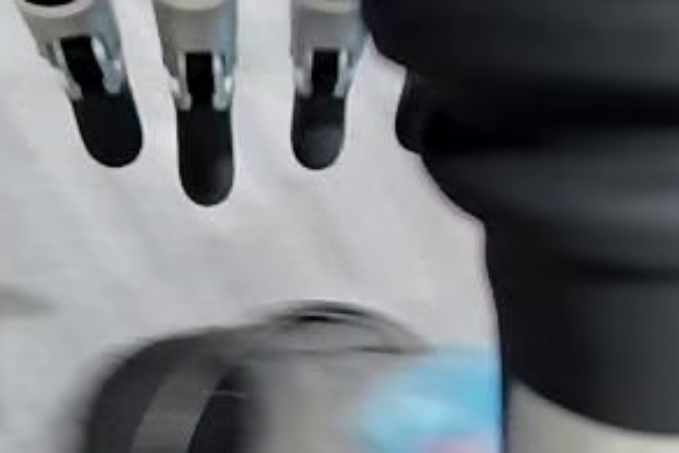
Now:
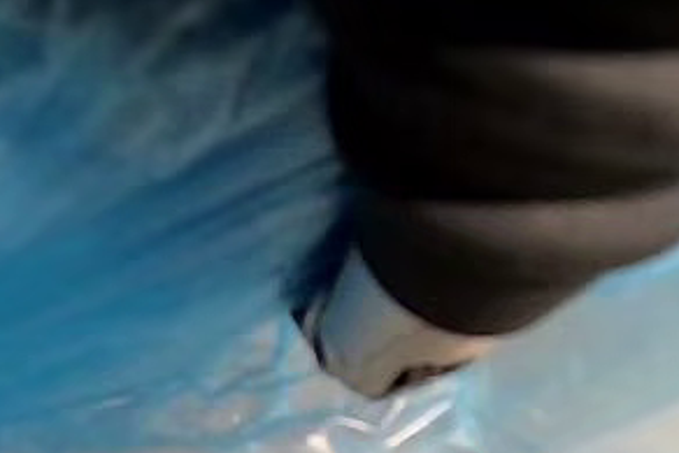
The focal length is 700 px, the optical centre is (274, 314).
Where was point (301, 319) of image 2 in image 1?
moved
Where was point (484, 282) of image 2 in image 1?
on the gripper
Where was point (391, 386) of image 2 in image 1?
on the gripper
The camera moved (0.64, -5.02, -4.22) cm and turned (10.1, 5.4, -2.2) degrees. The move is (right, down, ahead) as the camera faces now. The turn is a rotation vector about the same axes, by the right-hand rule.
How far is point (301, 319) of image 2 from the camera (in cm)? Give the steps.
Same point in image 1: it moved, so can't triangulate
Depth ≈ 8.9 cm
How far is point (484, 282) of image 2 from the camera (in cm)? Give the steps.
Same point in image 1: it moves with the camera, so can't triangulate
Depth ≈ 5.6 cm
